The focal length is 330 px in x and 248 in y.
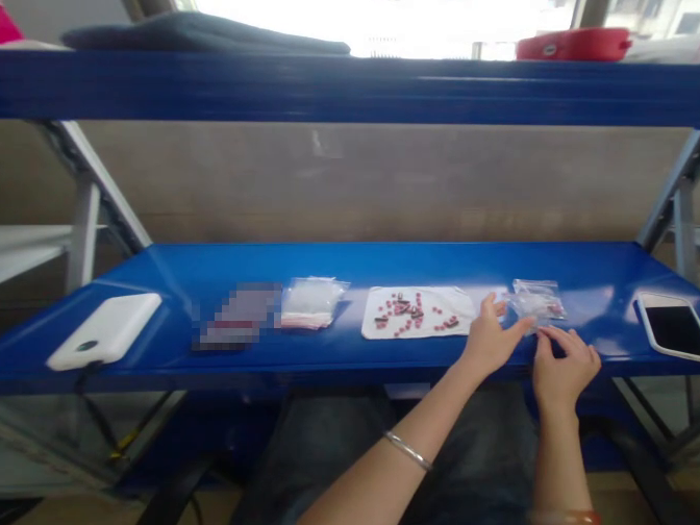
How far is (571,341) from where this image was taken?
0.383 metres

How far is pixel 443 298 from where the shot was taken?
0.546m

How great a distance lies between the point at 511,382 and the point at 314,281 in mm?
407

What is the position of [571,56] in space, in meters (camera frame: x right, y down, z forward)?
(0.156, -0.198, 0.189)

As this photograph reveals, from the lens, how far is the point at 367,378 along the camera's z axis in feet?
1.991

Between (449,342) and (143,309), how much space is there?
1.500 ft

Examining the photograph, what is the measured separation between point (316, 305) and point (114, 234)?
545 mm

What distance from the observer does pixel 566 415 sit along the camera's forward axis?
33.0cm

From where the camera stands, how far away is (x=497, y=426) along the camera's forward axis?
0.452 metres

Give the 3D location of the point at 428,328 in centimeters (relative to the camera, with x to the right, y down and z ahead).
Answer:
(11.8, 12.9, 49.0)

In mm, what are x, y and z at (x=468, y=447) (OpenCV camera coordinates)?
(158, 319, 444)

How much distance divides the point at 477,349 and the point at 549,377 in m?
0.094

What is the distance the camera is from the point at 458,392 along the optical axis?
0.338 m

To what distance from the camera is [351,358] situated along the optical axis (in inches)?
19.36

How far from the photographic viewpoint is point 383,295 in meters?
0.573

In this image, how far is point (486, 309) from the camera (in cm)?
41.0

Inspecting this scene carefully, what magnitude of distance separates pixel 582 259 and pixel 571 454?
56.6cm

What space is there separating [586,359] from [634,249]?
53.1cm
